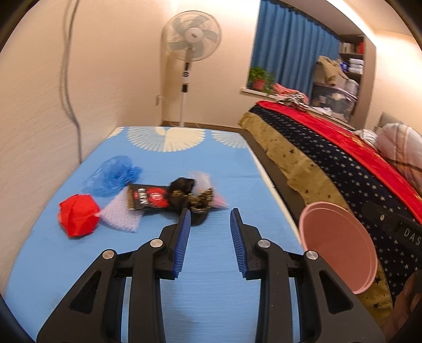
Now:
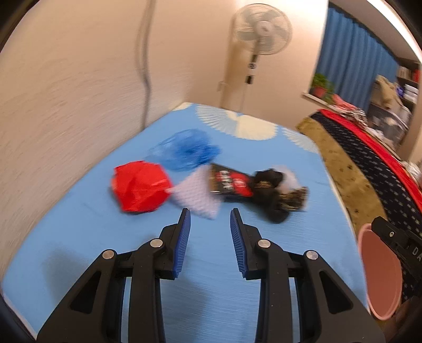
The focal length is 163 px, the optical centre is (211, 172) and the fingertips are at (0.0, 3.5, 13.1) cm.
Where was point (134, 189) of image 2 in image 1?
[73, 219]
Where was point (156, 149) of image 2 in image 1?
[89, 180]
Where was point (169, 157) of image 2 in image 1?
[99, 186]
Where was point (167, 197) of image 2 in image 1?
[98, 220]
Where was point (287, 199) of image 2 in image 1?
[196, 203]
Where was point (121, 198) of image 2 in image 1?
[66, 228]
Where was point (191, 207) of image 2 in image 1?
[117, 225]
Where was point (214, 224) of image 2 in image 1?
[138, 236]
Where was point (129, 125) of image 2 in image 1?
[68, 163]
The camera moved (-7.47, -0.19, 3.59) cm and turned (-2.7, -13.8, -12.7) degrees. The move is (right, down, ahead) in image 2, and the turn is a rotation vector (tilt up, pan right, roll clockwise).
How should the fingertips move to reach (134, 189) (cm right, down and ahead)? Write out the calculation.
Same point in image 1: (73, 219)
Lens distortion: too large to triangulate
Depth by eye ≈ 18.1 cm
Right of the camera ≈ -9.2 cm
Down from the camera ≈ 2.1 cm
Offset = (right, down, depth) - fingertips = (-9.2, 2.1, 18.1) - (0.0, 3.5, 13.1) = (-9.2, -1.4, 5.0) cm
Between the fingers? no
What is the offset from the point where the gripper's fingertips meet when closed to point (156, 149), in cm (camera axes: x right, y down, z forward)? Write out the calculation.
Same point in image 1: (89, 180)
Lens distortion: too large to triangulate
Depth by eye ≈ 25.9 cm
Right of the camera ≈ -9.1 cm
Down from the camera ≈ -3.9 cm
Offset = (right, down, depth) - fingertips = (-9.1, -3.9, 25.9) - (0.0, 3.5, 13.1) = (-9.1, -7.4, 12.8) cm
Between the fingers? no
